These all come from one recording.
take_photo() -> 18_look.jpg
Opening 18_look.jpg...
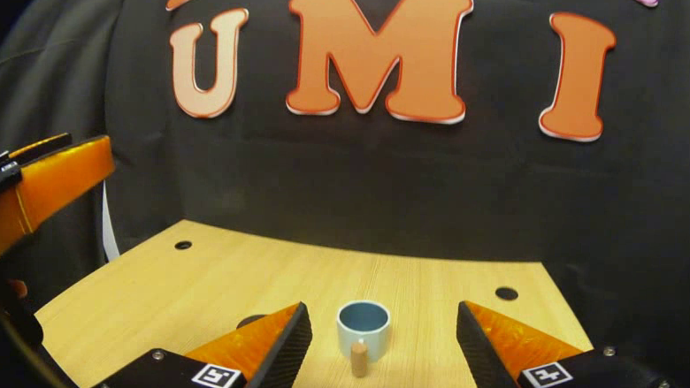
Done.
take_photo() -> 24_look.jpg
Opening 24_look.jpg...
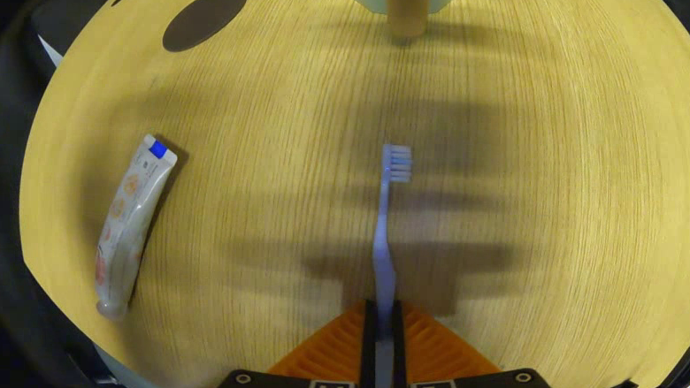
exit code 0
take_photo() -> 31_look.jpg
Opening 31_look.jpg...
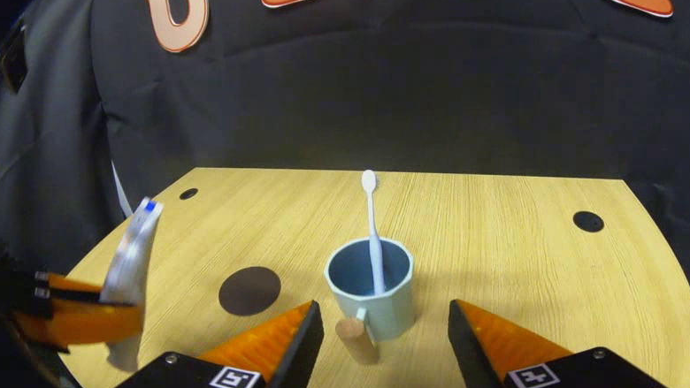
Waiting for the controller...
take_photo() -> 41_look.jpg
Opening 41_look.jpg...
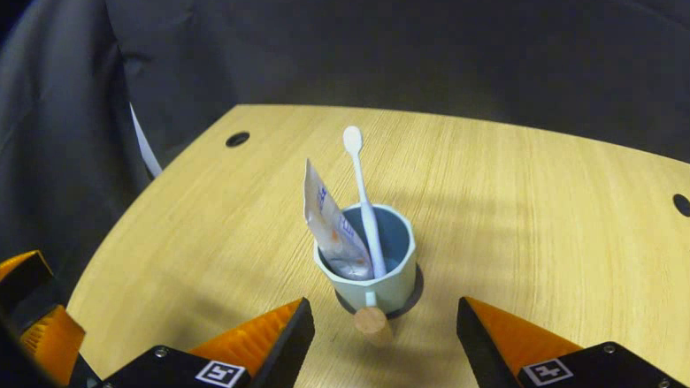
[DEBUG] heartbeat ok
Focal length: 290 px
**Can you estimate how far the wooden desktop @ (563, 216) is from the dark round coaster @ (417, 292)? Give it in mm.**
221 millimetres

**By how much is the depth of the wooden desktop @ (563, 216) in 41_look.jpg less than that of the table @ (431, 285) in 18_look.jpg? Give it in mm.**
239 millimetres

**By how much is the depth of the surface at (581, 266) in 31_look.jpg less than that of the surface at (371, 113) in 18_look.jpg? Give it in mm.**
274 millimetres

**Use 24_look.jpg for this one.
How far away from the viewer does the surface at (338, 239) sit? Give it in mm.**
140 millimetres

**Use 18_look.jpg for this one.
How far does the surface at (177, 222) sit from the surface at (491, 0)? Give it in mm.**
1036 millimetres

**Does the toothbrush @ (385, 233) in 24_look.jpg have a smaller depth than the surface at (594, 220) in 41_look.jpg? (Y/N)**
Y

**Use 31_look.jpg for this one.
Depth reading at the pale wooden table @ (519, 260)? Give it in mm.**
273 millimetres

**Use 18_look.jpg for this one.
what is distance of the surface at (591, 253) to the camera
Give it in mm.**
474 millimetres

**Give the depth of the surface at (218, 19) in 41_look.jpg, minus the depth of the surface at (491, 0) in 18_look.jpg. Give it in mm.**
89 millimetres

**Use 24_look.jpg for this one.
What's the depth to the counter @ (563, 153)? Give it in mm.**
123 millimetres

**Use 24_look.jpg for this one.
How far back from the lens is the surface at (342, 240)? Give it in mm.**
139 millimetres

